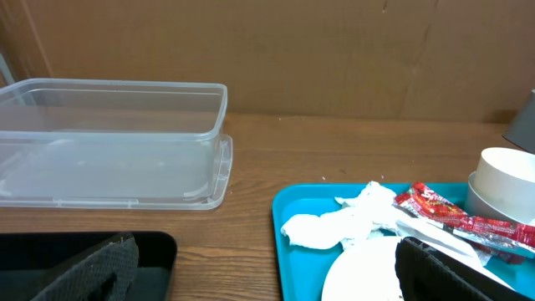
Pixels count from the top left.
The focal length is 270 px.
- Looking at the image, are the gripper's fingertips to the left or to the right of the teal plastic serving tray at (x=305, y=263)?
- Left.
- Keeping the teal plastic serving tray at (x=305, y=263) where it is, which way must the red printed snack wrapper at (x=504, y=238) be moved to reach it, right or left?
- Left.
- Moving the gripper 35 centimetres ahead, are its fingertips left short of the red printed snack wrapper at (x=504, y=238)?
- No.
